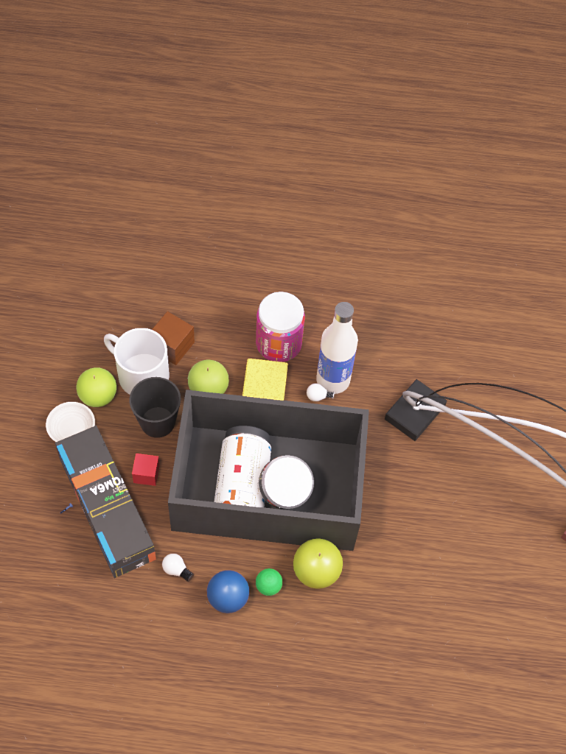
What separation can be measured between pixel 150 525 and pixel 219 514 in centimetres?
15.0

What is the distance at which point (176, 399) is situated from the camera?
1.988 metres

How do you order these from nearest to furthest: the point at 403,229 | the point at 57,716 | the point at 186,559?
the point at 57,716
the point at 186,559
the point at 403,229

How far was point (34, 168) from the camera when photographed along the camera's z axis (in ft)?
7.497

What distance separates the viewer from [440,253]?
7.310 feet

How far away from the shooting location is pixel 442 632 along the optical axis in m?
1.879

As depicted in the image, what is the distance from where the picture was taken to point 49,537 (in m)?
1.929

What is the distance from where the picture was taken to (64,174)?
2.282 meters

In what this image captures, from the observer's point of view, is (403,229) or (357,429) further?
(403,229)

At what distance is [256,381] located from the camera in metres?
2.046

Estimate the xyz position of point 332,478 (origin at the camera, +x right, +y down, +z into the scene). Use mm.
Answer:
(84, 172, 1995)

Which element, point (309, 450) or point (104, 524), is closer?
point (104, 524)

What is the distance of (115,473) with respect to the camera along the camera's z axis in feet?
6.280

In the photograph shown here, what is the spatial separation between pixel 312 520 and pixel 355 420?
0.654 feet

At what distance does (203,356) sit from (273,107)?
593 mm

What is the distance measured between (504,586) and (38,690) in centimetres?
75.3

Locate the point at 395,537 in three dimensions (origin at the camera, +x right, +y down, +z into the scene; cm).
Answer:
(18.5, 26.5, 195.3)
